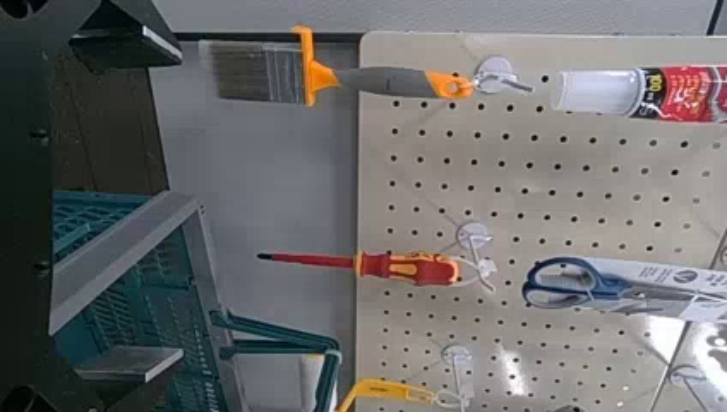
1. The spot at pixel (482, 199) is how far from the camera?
41.5 centimeters
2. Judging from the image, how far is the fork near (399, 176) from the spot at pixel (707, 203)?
no fork in view
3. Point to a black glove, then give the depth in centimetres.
no black glove in this image
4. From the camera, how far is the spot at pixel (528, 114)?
37.7 centimeters
